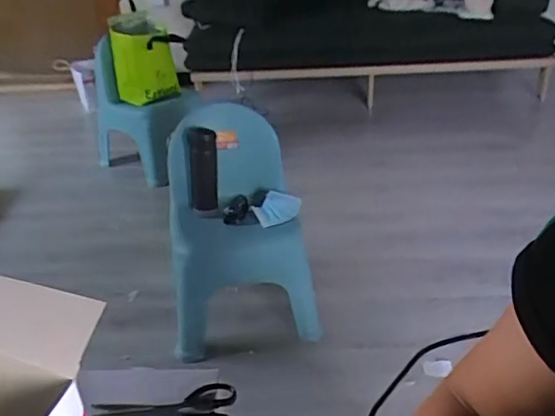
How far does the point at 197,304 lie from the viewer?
1.530 metres

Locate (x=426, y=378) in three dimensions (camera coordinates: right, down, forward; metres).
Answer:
(0.380, 0.435, 1.444)

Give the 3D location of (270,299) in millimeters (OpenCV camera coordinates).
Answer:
(-20, 263, 1628)

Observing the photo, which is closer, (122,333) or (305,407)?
(305,407)

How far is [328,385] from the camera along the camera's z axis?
58.14 inches

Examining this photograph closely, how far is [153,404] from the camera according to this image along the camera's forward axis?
692 mm

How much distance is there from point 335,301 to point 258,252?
13.73 inches

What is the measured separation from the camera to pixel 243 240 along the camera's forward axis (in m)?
1.525

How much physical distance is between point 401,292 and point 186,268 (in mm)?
777

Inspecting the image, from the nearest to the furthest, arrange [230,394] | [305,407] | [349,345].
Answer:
[230,394], [305,407], [349,345]

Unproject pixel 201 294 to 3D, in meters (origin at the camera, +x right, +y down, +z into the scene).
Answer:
(-0.205, 0.233, 1.527)

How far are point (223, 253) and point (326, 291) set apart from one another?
41.9 centimetres

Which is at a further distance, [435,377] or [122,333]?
[122,333]

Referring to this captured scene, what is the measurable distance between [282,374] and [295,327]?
0.251 meters

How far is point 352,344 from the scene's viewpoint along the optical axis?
1592mm

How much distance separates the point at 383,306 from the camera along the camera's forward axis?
1791 millimetres

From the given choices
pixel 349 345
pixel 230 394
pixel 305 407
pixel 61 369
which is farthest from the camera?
pixel 349 345

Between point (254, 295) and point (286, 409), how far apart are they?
1.105 feet

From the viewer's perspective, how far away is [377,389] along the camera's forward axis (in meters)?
1.520

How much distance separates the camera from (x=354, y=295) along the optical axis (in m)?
1.800

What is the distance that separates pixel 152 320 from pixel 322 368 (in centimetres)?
55.9

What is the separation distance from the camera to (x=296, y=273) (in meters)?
1.638

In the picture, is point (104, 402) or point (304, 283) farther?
point (304, 283)
